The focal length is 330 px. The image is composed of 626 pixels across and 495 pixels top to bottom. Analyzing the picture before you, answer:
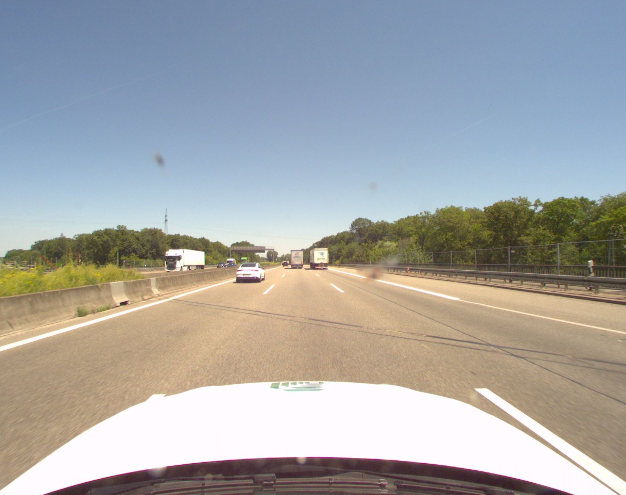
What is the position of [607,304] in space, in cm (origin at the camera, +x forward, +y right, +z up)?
(1129, 949, -183)

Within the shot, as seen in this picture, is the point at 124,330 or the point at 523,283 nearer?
the point at 124,330

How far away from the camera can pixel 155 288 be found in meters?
15.0

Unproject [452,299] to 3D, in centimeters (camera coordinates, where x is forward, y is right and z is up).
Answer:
(1375, 562, -210)

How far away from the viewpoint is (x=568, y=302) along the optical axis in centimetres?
1185

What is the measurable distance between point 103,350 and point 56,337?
2145 mm

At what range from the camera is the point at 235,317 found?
9.36 meters

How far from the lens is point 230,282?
86.6 ft

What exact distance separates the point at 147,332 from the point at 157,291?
27.4 feet

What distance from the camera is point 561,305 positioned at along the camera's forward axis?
1116 centimetres

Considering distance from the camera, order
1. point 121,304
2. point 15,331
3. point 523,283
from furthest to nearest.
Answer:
point 523,283
point 121,304
point 15,331

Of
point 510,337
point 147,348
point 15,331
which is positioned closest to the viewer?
point 147,348

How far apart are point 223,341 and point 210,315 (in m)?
3.64

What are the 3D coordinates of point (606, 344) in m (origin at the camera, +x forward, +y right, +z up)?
(6.18, 5.19, -1.70)

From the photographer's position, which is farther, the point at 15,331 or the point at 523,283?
the point at 523,283

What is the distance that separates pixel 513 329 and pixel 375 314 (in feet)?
10.9

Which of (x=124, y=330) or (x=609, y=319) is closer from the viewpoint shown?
(x=124, y=330)

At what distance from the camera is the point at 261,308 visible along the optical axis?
11.2 meters

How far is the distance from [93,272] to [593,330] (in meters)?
14.7

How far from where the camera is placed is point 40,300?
8.20 meters

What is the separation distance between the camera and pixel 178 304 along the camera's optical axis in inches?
501

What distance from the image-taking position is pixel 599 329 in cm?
744

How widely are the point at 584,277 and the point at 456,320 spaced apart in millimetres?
7714
